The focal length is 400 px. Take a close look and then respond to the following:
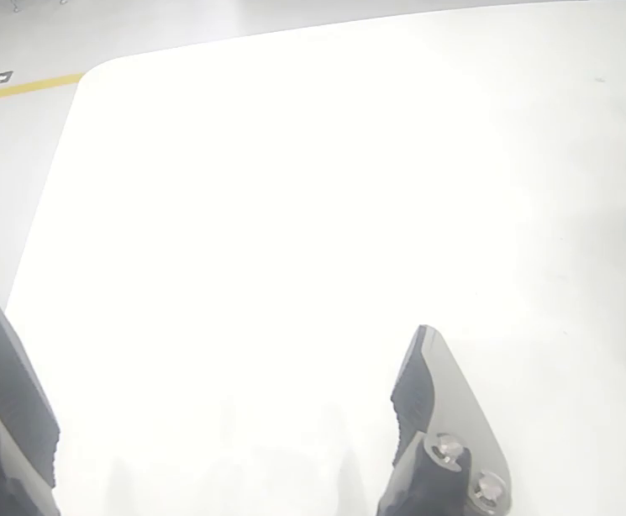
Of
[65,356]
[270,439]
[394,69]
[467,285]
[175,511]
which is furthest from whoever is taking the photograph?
[394,69]

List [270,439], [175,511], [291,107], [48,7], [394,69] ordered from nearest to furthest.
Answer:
[175,511], [270,439], [291,107], [394,69], [48,7]

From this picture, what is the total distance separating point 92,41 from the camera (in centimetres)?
222.5

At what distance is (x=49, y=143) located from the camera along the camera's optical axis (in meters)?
1.61

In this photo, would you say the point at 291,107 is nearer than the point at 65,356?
No

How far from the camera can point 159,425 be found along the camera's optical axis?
201 millimetres

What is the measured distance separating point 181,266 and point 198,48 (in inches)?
13.60

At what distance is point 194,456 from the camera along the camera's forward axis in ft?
0.63

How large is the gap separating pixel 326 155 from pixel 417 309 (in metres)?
0.17

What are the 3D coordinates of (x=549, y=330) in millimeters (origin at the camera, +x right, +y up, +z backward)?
(135, -43, -258)

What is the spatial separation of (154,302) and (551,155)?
1.079 ft

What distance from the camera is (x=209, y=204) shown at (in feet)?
1.06

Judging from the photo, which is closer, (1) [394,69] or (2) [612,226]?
(2) [612,226]

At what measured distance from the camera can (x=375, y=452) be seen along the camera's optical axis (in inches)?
7.95

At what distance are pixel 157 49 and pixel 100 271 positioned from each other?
225.6 cm

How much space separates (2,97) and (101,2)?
3.717ft

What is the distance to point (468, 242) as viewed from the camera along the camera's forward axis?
0.994 ft

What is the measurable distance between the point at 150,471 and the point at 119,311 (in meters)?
0.11

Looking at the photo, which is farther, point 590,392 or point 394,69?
point 394,69

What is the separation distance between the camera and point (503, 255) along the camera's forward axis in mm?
295

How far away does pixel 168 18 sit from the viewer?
2362 mm

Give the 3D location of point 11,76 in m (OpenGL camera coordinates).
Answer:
(-1.644, 1.039, -2.018)

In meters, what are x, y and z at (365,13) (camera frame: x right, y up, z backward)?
(0.254, 1.252, -2.310)
